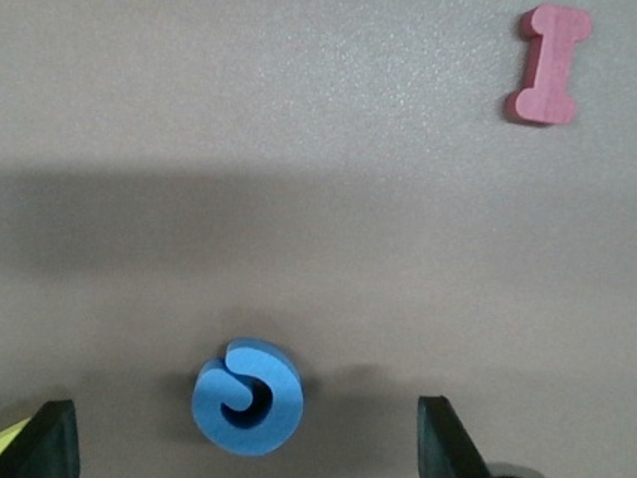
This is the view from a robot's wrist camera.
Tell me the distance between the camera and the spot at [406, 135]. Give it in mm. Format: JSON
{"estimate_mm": 168}
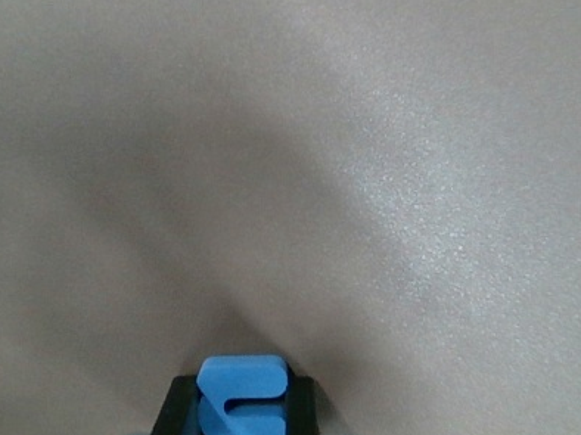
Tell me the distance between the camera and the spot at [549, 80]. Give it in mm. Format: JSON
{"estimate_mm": 149}
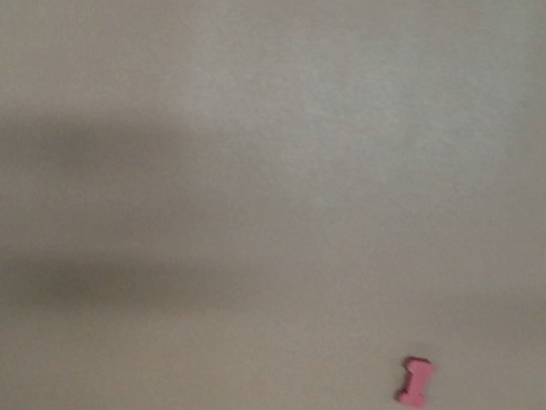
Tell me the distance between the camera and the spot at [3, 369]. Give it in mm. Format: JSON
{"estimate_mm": 383}
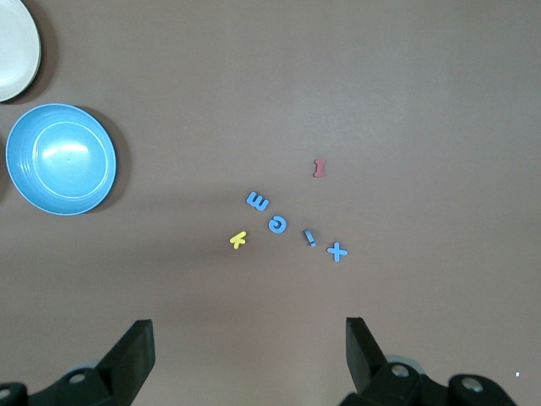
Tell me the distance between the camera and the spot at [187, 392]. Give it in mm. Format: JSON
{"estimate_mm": 676}
